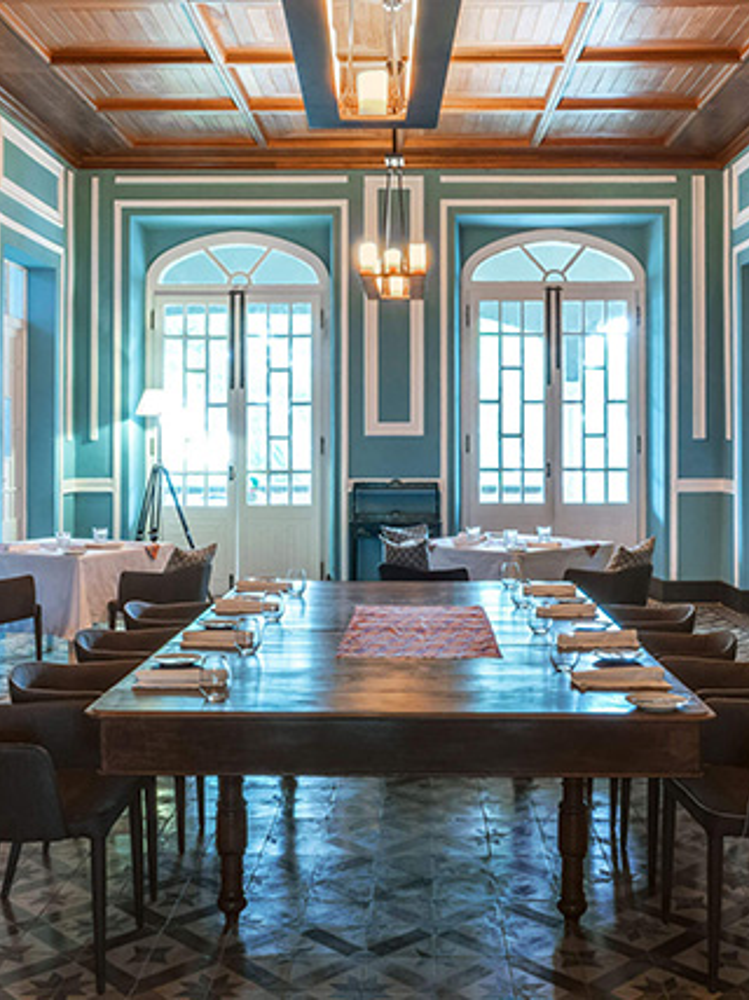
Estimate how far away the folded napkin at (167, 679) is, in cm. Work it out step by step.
Endpoints: (133, 679), (202, 679)
Real size ≈ 18.8 cm
Size in pixels = 202 - 133 = 69 px
Focal length ≈ 1100 px
Distance from the camera = focal length × real size / size in pixels = 1100 × 18.8 / 69 = 299.7 cm
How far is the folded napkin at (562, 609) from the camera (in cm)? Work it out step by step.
Endpoints: (535, 611), (596, 611)
Real size ≈ 22.4 cm
Size in pixels = 596 - 535 = 61 px
Distance from the camera = focal length × real size / size in pixels = 1100 × 22.4 / 61 = 403.9 cm
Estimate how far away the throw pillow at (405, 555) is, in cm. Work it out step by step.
Endpoints: (383, 555), (428, 555)
Real size ≈ 28.4 cm
Size in pixels = 428 - 383 = 45 px
Distance from the camera = focal length × real size / size in pixels = 1100 × 28.4 / 45 = 694.2 cm
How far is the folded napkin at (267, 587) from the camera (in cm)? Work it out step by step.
Endpoints: (235, 585), (292, 588)
Real size ≈ 24.0 cm
Size in pixels = √((292 - 235)² + (588 - 585)²) = 57 px
Distance from the camera = focal length × real size / size in pixels = 1100 × 24.0 / 57 = 463.2 cm
